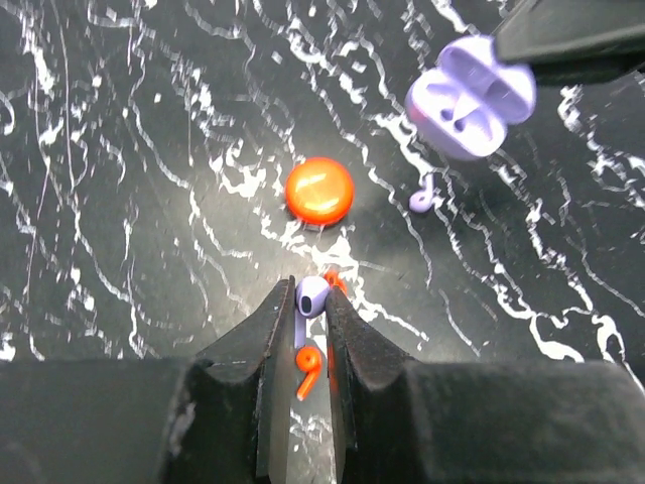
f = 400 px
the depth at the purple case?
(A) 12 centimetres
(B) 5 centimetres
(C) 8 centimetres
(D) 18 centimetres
(D)

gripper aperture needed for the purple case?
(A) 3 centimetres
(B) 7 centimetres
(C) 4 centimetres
(C)

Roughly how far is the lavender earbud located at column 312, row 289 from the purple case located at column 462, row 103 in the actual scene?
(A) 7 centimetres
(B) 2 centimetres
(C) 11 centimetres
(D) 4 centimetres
(C)

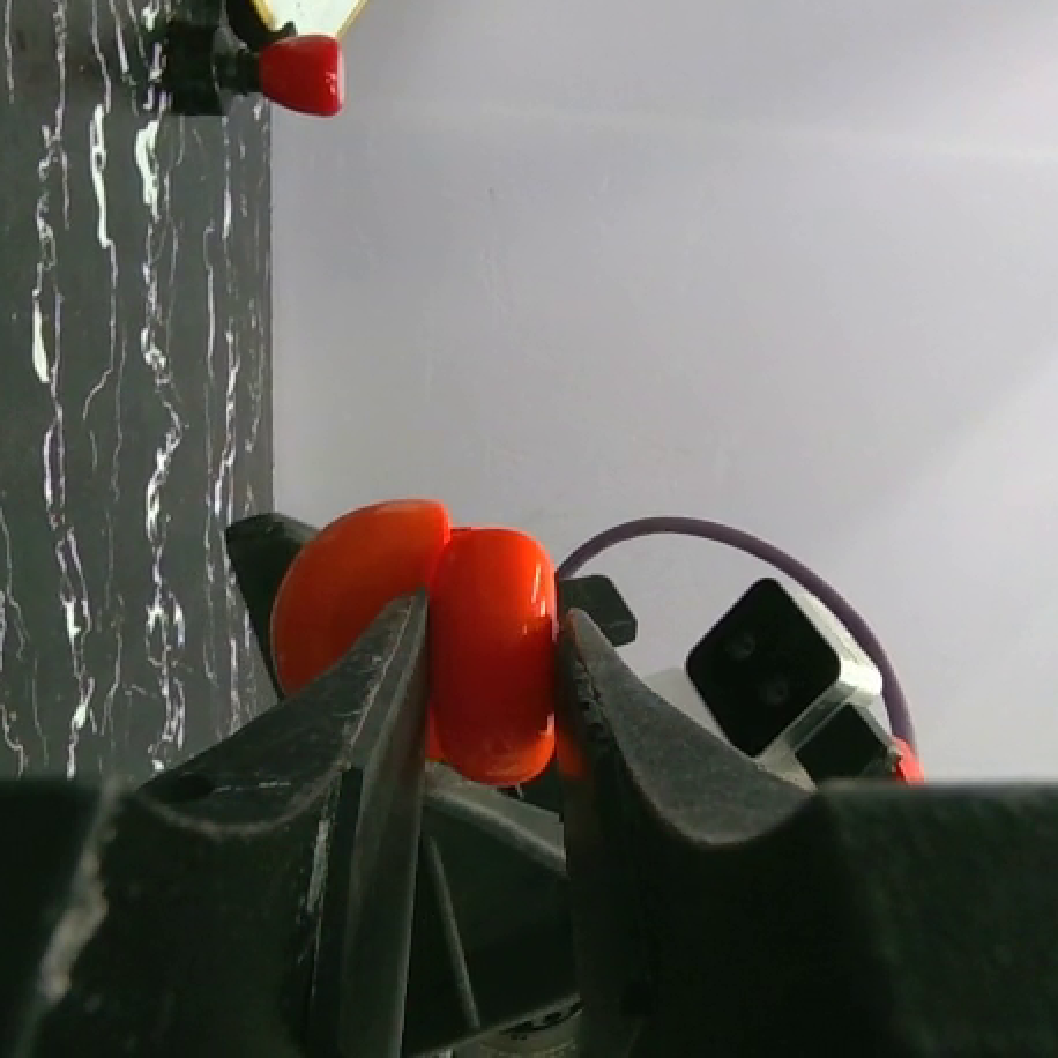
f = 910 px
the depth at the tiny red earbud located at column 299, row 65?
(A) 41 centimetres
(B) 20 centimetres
(A)

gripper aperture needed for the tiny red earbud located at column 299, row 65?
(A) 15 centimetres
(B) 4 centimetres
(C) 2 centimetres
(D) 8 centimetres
(B)

